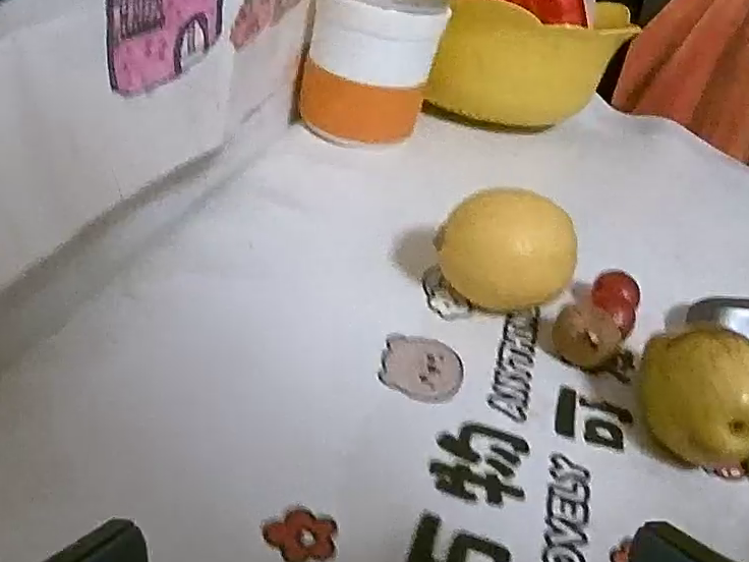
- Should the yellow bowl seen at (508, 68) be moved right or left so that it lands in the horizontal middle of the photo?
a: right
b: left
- b
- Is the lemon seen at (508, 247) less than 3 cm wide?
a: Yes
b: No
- b
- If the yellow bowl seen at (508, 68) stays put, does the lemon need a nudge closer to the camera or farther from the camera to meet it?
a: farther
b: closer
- a
